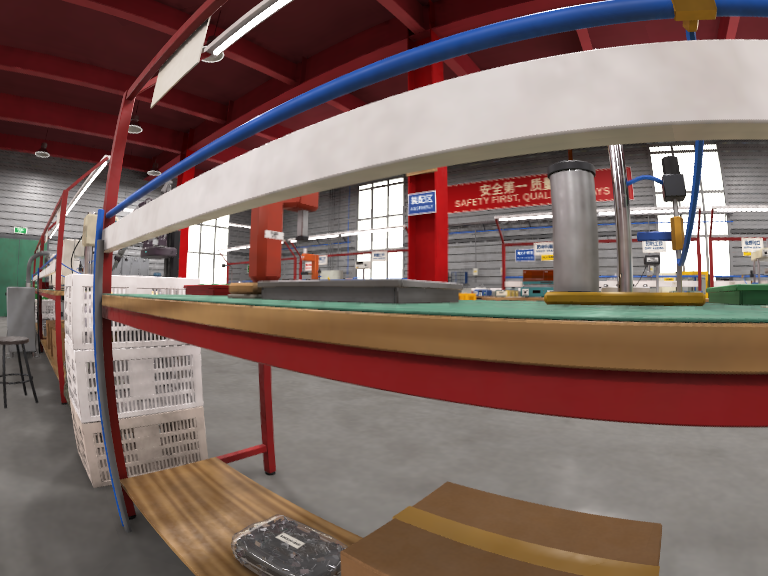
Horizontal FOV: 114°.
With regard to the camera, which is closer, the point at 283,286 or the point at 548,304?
the point at 548,304

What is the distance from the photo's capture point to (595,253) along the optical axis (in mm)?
560

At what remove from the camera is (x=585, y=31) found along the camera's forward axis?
13.546 ft

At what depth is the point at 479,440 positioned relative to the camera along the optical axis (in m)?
2.008

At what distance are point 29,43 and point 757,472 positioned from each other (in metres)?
9.687

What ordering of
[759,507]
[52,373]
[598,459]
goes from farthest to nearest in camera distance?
[52,373] > [598,459] > [759,507]

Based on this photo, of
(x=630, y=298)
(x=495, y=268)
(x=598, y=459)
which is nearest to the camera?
(x=630, y=298)

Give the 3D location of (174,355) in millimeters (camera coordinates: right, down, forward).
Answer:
(-897, 289, 1474)

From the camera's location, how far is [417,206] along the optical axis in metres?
4.456

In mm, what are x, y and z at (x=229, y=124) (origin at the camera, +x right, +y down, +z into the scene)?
(-3282, -3473, 7275)

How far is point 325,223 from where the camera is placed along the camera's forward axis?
1296.1 centimetres

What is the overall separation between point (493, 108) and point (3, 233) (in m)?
12.498

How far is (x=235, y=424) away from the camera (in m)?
2.153

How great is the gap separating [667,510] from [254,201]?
1.661 meters

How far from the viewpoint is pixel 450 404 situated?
2.759 m

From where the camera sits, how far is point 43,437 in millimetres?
1411

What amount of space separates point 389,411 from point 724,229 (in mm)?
8492

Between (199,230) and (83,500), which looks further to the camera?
(199,230)

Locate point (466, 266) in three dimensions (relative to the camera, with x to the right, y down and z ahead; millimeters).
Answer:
(2138, -557, 9870)

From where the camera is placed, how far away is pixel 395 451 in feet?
6.167

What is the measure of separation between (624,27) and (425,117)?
668.8 cm

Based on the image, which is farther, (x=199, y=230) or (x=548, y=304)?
(x=199, y=230)

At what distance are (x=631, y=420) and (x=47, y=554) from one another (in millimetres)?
1459
